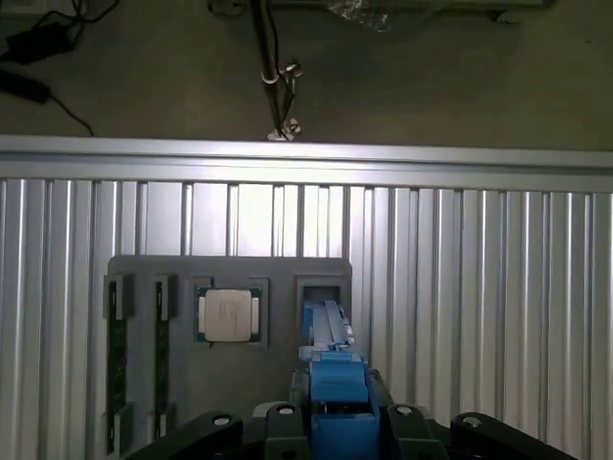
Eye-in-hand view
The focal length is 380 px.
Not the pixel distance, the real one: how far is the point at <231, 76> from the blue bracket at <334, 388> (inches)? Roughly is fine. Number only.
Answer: 48
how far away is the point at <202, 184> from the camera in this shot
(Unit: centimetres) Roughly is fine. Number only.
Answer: 33
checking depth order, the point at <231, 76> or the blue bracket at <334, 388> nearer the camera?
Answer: blue bracket at <334, 388>
